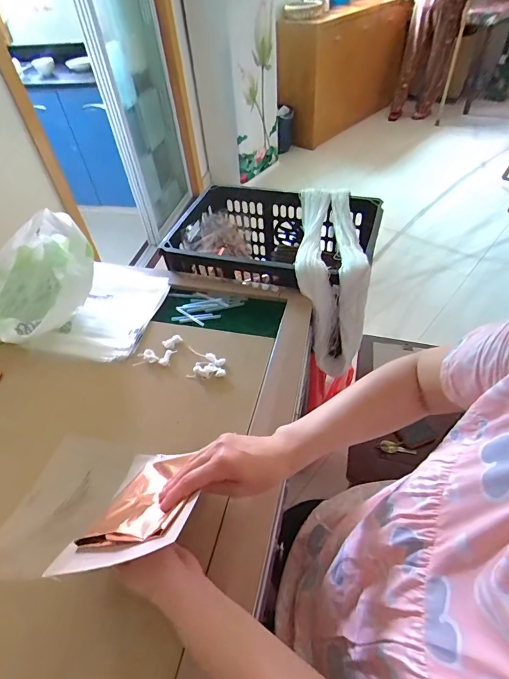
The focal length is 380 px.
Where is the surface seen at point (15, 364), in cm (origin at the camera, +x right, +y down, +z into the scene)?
(-41.6, 4.4, 65.7)

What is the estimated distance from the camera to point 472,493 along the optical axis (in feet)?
0.988

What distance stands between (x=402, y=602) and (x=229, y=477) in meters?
0.188

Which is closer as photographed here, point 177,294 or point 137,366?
point 137,366

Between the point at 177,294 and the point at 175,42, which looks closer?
the point at 177,294

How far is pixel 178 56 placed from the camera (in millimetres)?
2226

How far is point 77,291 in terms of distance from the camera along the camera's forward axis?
0.717m

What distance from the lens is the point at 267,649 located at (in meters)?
0.338

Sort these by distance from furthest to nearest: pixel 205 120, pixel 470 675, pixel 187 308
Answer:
pixel 205 120, pixel 187 308, pixel 470 675

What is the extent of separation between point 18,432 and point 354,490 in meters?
0.536

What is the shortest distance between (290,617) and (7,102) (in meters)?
1.512

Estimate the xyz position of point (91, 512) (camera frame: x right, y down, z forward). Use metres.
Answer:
(-0.218, 0.232, 0.506)

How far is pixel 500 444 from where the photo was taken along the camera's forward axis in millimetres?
302

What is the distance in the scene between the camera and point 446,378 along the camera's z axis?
1.312ft

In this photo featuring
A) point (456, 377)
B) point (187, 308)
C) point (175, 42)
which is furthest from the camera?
point (175, 42)

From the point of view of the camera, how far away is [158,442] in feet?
1.863

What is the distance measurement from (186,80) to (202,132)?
1.085 feet

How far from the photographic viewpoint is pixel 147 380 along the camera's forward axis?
2.062 feet

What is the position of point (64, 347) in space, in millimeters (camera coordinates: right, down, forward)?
(-340, 15, 679)

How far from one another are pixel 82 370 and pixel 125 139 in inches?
71.43

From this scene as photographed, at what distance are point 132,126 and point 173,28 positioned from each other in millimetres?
752

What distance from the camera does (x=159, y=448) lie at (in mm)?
564
